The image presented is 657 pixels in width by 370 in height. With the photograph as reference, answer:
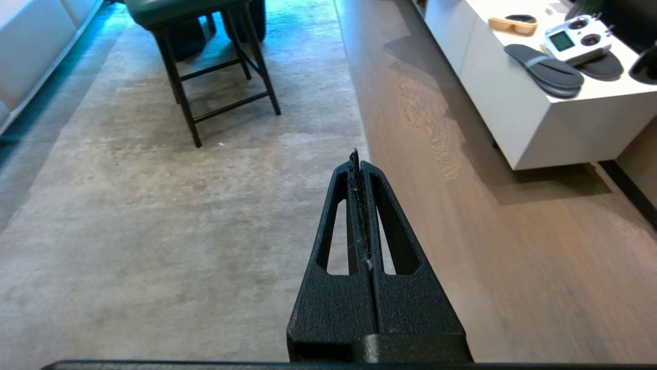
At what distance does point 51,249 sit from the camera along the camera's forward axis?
47.50 inches

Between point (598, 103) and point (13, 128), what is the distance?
2.482 metres

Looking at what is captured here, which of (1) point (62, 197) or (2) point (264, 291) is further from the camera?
(1) point (62, 197)

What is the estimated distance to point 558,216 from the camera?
1165mm

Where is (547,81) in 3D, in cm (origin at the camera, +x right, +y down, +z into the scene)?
(64.7, -31.6, 95.3)

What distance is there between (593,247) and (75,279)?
1.761 meters

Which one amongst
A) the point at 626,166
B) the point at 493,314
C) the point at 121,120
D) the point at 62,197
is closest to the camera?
the point at 493,314

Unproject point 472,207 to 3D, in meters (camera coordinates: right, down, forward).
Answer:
(0.540, 0.067, 1.212)

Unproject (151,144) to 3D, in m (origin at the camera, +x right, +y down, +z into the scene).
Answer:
(-0.809, -0.208, 1.517)

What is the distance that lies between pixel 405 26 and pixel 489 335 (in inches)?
71.71

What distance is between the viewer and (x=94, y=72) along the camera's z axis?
1930mm

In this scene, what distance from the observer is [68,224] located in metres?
1.268

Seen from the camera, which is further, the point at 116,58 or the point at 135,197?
the point at 116,58

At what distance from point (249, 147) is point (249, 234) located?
0.449 m

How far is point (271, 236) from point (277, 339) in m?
0.352

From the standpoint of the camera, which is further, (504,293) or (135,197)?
(135,197)

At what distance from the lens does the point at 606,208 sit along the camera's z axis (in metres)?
1.169

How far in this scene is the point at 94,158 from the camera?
1.483m

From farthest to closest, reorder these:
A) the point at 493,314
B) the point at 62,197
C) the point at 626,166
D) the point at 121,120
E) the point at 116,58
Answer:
the point at 116,58 → the point at 121,120 → the point at 62,197 → the point at 626,166 → the point at 493,314

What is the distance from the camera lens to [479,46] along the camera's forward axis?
130.9cm

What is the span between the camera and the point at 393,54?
1869 mm

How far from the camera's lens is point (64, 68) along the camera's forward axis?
77.98 inches

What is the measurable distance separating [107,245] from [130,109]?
32.17 inches
